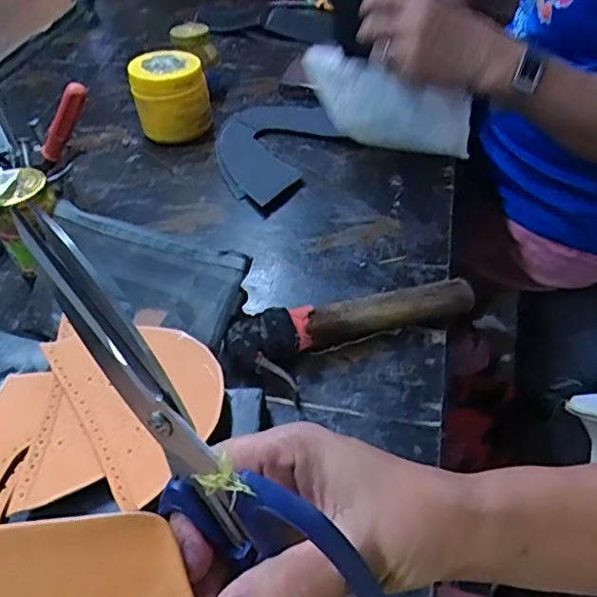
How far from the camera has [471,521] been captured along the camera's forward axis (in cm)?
24.0

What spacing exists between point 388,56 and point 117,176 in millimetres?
373

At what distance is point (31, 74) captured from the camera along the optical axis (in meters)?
1.034

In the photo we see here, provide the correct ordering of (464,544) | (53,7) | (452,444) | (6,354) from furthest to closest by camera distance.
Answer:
1. (53,7)
2. (452,444)
3. (6,354)
4. (464,544)

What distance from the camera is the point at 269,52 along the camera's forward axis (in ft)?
3.498

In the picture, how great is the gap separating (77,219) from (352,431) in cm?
32.0

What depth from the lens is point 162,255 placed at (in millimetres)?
531

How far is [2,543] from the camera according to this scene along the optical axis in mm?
208

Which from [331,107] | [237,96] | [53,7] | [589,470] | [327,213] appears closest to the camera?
[589,470]

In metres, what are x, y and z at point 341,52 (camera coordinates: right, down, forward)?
(0.049, -0.278, 0.667)

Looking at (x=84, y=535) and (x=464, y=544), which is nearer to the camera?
(x=84, y=535)

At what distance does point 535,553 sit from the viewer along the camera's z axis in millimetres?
258

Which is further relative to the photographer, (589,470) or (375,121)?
(375,121)

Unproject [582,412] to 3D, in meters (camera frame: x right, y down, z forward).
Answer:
(0.290, 0.116, 0.603)

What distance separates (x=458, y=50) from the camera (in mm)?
533

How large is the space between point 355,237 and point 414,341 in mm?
155

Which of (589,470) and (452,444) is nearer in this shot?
(589,470)

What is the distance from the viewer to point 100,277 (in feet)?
1.804

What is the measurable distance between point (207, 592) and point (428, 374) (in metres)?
0.305

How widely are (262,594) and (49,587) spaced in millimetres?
75

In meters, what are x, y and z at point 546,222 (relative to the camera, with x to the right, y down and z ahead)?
(0.336, -0.103, 0.800)

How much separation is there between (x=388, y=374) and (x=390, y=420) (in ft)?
0.147

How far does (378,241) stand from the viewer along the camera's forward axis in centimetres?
62.0
